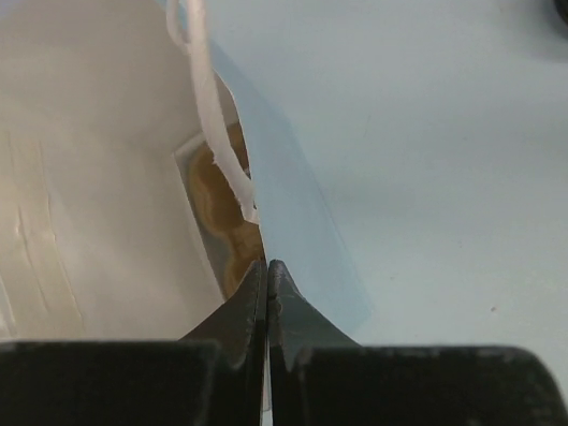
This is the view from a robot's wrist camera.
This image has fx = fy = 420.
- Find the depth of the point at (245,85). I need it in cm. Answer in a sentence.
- Relative to the camera, the point at (245,85) sits at a depth of 44.1 centimetres.
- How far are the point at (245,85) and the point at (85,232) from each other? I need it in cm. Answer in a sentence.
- The straight-line distance between the point at (245,85) and the point at (85,232) is 21.8 centimetres.
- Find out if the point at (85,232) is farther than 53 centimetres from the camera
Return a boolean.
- False
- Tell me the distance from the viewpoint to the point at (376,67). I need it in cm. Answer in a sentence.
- Seen from the camera, the point at (376,67) lies at a depth of 41.2 centimetres.
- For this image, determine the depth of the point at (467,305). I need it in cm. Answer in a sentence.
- Relative to the camera, the point at (467,305) sits at a depth of 36.7 centimetres.
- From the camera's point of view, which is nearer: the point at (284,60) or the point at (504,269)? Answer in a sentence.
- Comparing how far the point at (284,60) and the point at (504,269) are from the camera, the nearer is the point at (504,269).
